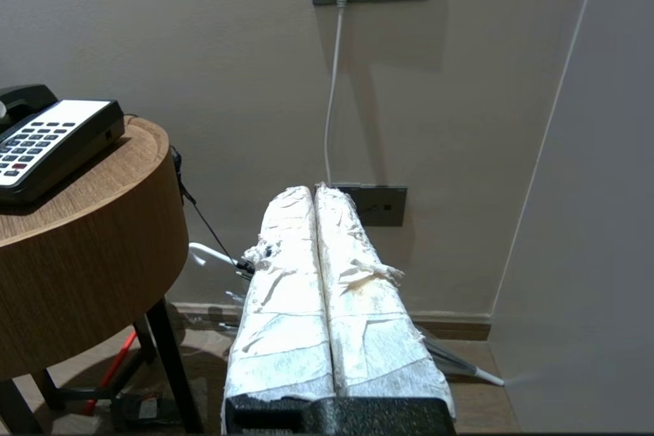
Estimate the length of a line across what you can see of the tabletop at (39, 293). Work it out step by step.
Physical size ~ 16.8 cm
Edge pixels: (0, 212), (70, 357)
Size in the image = sqrt((70 - 0)**2 + (357 - 212)**2) = 161 px
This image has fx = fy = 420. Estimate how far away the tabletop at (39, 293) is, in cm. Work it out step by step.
Distance = focal length * physical size / size in the image = 420 * 16.8 / 161 = 43.8 cm
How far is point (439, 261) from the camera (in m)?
0.888
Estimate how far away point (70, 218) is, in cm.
39.5
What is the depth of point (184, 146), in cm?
79.4
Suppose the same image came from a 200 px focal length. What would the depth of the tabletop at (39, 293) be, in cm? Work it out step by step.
Distance = focal length * physical size / size in the image = 200 * 16.8 / 161 = 20.9 cm
